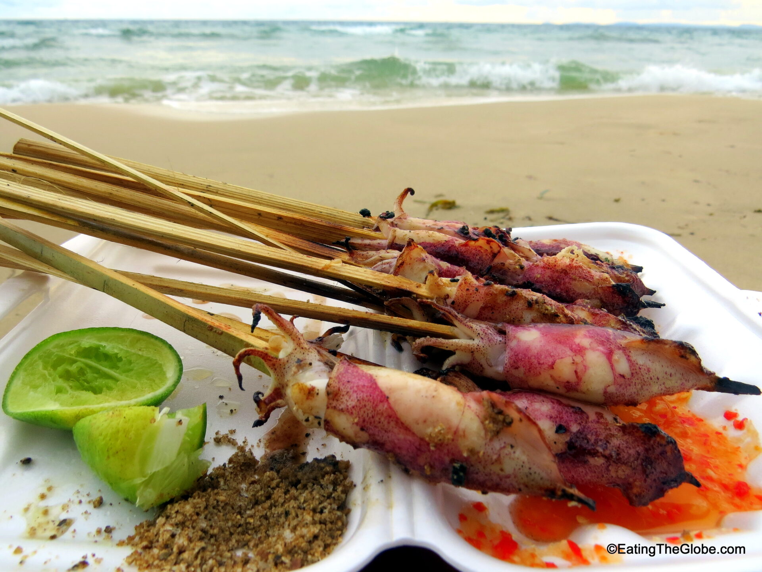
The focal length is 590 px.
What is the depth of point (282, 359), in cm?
15.6
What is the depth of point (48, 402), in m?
0.17
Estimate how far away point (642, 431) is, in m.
0.15
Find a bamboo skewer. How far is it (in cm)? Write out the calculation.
Pixel: (199, 184)
Opposite edges: (16, 145), (372, 224)
Apparent span = sqrt((372 - 16)**2 + (224 - 145)**2) = 365 px
Real span ~ 13.8 cm
Depth = focal length * real span / apparent span = 590 * 13.8 / 365 = 22.3 cm
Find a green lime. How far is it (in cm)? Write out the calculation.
Pixel: (145, 451)
Opposite edges: (77, 446), (209, 463)
Apparent span = sqrt((209 - 77)**2 + (463 - 446)**2) = 133 px
Real span ~ 3.5 cm
Depth = focal length * real span / apparent span = 590 * 3.5 / 133 = 15.5 cm
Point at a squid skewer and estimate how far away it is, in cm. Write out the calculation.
Pixel: (466, 427)
Opposite edges: (238, 370), (691, 480)
Apparent span = sqrt((691 - 238)**2 + (480 - 370)**2) = 466 px
Real span ~ 11.7 cm
Depth = focal length * real span / apparent span = 590 * 11.7 / 466 = 14.8 cm
